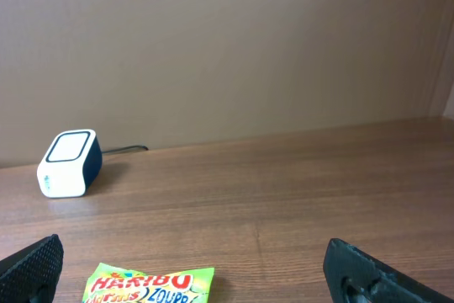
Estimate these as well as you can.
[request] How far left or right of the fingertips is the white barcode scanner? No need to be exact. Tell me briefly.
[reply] Maybe 22 centimeters left.
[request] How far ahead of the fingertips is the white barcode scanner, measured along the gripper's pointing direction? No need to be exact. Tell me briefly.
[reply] Approx. 36 centimeters.
